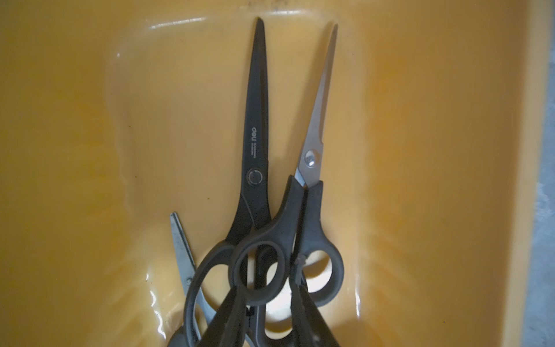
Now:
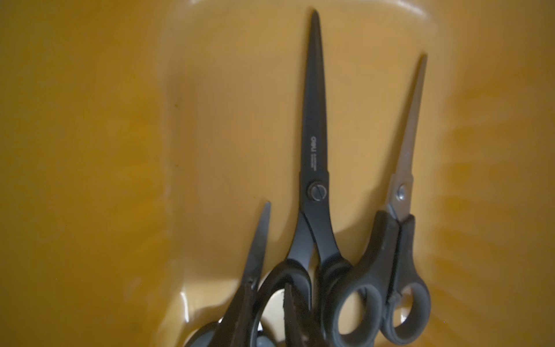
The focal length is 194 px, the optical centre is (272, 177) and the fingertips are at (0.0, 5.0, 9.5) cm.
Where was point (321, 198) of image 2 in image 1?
[258, 182]
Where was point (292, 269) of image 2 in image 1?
[228, 244]
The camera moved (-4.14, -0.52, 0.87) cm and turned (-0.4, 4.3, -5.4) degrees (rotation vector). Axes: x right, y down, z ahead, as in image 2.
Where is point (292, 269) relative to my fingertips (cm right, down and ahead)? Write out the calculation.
In image 1: (228, 244)
Lens distortion: small
With the camera's turn undone = (228, 244) rotated by (0.4, -4.3, 5.4) degrees = (206, 239)
Disparity in x = 206 − 292 = -86 px
Pixels from centre = 206 − 272 = -66 px
Depth = (focal length × move right − pixels from centre × move ahead) / disparity = (194 × (-4.14) − (-66) × 0.87) / (-86) = (-803.16 − (-57.42)) / (-86) = -745.74 / (-86) = 8.7 cm
Right of the camera ≈ 0.9 cm
Down from the camera ≈ 3.9 cm
From the fingertips = (right, down, depth) − fingertips = (0.9, 3.9, 8.7) − (0.0, 5.0, 9.5) = (0.9, -1.1, -0.8) cm
If I closed now, would that point be between the fingertips? maybe
